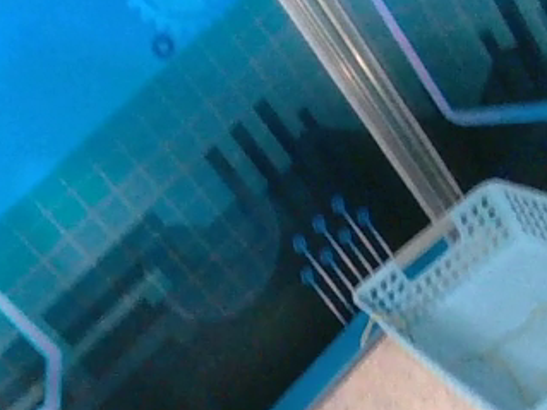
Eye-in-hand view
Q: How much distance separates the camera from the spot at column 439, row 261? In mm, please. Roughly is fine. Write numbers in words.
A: eight hundred six millimetres
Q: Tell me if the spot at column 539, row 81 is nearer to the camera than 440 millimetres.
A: no
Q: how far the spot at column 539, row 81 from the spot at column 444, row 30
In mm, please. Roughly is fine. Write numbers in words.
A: one hundred eight millimetres
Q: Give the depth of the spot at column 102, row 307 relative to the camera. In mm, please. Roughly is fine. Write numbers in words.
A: seven hundred forty-three millimetres
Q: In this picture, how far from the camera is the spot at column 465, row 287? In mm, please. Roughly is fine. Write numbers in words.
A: eight hundred twelve millimetres
